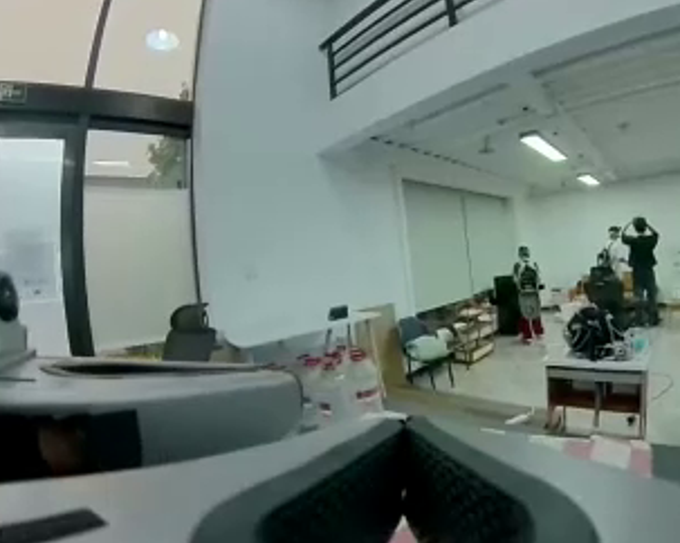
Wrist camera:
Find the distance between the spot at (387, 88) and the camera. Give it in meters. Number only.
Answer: 2.524
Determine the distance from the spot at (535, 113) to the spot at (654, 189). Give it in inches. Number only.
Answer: 142.4
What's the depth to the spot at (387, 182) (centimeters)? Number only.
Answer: 401.8
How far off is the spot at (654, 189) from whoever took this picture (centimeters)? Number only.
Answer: 417.3
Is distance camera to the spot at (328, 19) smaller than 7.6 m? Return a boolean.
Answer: True
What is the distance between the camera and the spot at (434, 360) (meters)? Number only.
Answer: 3.447
